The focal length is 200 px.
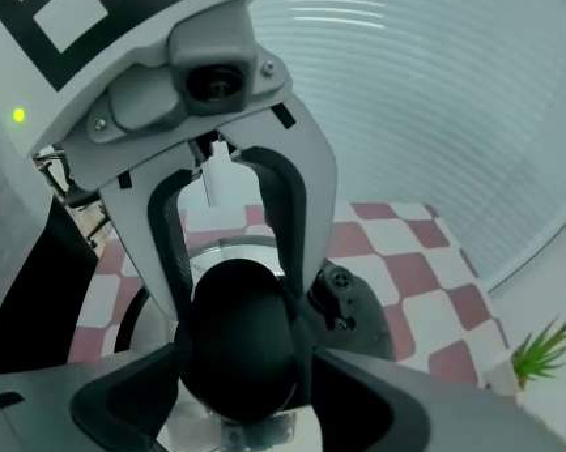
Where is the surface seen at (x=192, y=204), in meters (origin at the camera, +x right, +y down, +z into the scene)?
(-0.528, -0.139, 1.101)

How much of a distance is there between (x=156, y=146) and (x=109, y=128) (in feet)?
0.08

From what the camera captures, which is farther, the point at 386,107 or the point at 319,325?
the point at 386,107

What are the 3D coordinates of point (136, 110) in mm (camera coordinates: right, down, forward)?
(-60, -53, 67)

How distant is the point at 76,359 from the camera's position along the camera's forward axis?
11.0 centimetres

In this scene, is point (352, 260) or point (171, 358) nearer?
point (171, 358)

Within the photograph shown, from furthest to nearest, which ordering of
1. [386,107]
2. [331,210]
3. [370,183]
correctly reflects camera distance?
[370,183] → [386,107] → [331,210]

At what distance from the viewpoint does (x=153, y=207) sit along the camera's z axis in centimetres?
9.4

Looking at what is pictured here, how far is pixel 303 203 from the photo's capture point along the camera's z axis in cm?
11.5

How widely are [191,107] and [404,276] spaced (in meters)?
0.29

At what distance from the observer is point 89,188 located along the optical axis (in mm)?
79

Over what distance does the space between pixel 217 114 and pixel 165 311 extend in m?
0.12

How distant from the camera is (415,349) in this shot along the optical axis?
0.18 metres

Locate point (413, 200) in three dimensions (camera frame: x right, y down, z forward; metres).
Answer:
(0.292, -0.062, 0.422)

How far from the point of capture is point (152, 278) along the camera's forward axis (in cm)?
9.9

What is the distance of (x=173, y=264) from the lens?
10.4cm

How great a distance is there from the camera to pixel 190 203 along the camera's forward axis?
3.662 ft

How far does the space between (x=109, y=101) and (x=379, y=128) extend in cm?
45.1

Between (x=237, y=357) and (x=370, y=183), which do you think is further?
(x=370, y=183)

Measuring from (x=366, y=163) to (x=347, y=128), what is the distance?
0.292ft

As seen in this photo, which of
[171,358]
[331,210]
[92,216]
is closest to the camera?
[171,358]

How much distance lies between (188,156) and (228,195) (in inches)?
30.62

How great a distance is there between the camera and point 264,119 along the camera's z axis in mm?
104
